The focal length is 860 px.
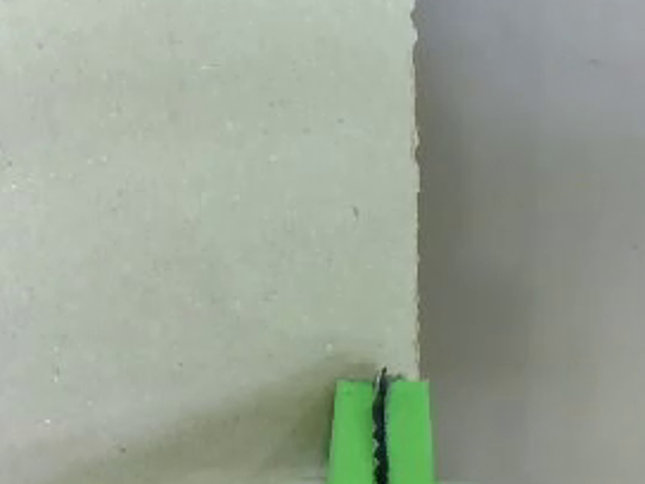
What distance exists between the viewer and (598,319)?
8.26 inches

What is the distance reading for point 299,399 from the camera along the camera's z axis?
156mm

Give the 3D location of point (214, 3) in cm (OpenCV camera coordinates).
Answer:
(-1.7, -3.7, 13.1)

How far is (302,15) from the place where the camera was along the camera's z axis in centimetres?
13.5

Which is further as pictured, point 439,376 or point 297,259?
point 439,376

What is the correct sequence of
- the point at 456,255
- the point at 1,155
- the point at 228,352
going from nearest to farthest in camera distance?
the point at 1,155, the point at 228,352, the point at 456,255

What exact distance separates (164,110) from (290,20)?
25mm

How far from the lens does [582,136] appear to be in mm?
195

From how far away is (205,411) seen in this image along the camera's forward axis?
0.152 meters

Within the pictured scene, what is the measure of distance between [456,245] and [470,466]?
0.208 ft

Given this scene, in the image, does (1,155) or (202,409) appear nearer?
(1,155)

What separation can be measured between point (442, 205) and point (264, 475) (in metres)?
0.079

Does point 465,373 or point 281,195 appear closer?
point 281,195

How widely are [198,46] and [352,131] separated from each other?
29 mm

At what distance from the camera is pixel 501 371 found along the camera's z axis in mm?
216

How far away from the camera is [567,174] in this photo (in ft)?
0.651

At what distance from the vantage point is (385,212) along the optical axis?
14.8 centimetres

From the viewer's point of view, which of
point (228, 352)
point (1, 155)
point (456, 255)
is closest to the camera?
point (1, 155)

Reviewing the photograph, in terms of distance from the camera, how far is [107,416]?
0.486 ft

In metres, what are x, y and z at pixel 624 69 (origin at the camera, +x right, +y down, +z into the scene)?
(0.071, -0.040, 0.190)

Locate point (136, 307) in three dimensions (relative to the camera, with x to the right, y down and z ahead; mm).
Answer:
(-31, 11, 143)

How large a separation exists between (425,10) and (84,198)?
93 millimetres
